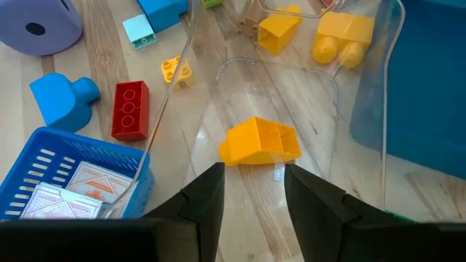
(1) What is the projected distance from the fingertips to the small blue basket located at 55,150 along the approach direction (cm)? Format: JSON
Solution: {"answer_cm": 11.0}
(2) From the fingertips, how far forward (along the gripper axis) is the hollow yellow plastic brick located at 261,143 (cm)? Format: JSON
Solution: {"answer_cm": 8.6}
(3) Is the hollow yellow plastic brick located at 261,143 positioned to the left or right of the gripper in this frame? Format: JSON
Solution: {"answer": "right"}
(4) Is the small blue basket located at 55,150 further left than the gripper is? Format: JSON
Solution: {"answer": true}
